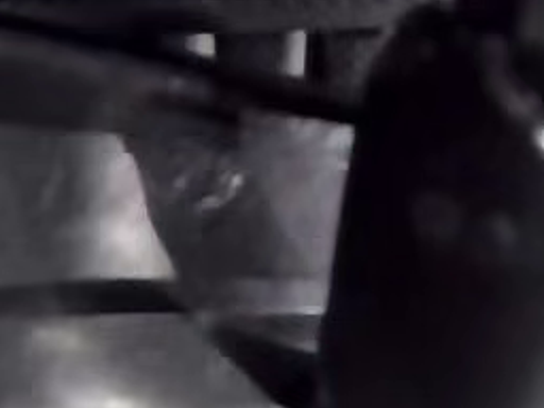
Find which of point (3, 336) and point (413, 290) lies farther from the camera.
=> point (3, 336)
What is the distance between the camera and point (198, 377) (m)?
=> ~0.126 meters
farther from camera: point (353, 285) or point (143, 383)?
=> point (143, 383)
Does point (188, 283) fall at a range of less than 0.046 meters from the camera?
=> no
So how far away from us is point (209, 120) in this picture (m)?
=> ~0.089 meters
